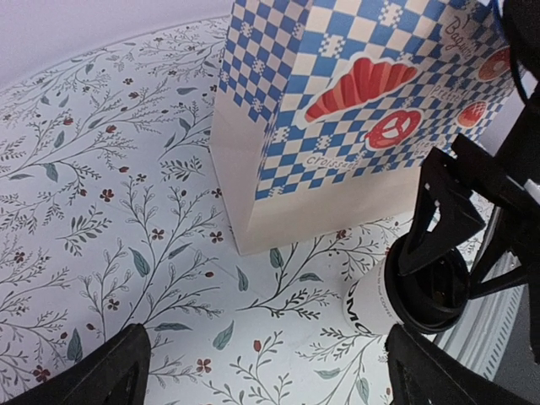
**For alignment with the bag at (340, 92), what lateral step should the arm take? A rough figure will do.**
0.04 m to the right

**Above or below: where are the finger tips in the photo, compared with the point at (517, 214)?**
below

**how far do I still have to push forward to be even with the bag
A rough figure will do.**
approximately 0.10 m

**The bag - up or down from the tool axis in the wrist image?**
up

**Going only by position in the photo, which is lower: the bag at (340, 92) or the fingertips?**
the fingertips

